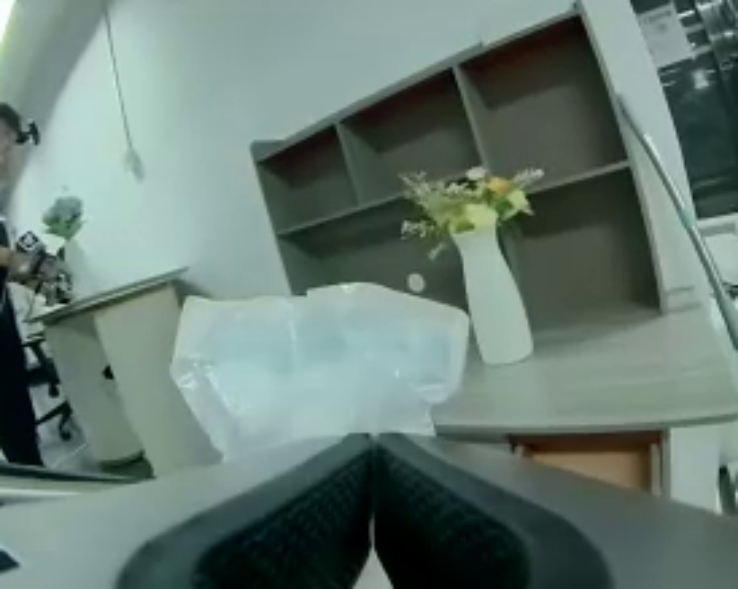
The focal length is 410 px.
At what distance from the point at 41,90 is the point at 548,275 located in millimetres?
3761

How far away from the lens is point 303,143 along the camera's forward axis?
1.00m

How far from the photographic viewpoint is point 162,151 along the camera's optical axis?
1.55m

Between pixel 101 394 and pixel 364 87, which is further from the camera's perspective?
pixel 101 394

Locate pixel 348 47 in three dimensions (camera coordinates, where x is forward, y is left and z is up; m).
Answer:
(0.932, 0.053, 0.640)

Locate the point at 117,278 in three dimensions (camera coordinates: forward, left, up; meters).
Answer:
(2.166, 1.477, 0.065)

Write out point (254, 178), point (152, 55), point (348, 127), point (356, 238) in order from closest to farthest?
point (348, 127)
point (356, 238)
point (254, 178)
point (152, 55)

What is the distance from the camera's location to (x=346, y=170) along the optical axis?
1050mm

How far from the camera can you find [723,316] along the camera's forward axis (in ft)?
1.89

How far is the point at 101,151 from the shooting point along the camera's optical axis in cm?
193.7

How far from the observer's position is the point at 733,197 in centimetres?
230.9

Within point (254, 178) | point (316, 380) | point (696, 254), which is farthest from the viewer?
point (254, 178)

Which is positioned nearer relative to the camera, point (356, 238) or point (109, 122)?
point (356, 238)

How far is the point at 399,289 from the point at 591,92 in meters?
0.66

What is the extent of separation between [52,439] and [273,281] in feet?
7.30

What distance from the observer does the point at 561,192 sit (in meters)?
0.77

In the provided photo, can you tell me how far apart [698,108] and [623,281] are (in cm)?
275.1

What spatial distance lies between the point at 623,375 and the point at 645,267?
1.083 ft

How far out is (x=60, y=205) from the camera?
1.17 metres

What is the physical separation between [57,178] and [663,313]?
3.55 m

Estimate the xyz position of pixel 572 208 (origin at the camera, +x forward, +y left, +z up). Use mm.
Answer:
(768, -419, 170)

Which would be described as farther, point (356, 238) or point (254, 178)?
point (254, 178)

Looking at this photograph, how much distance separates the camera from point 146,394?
1.27 m
